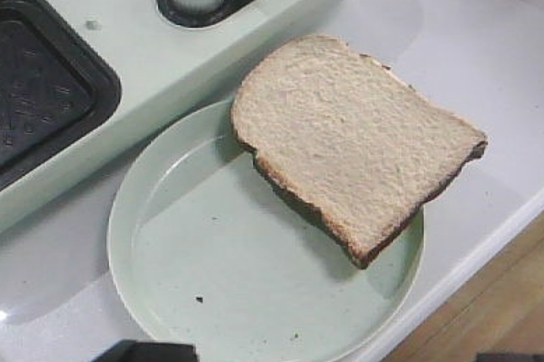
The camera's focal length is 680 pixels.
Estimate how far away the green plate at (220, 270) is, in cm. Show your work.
True size ~ 17.5 cm
Edge pixels: (123, 180), (378, 329)
Apparent size = sqrt((378 - 123)**2 + (329 - 180)**2) = 295 px
Distance = focal length * true size / apparent size = 680 * 17.5 / 295 = 40.3 cm
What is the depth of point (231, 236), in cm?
41.5
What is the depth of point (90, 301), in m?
0.399
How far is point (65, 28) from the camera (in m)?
0.410
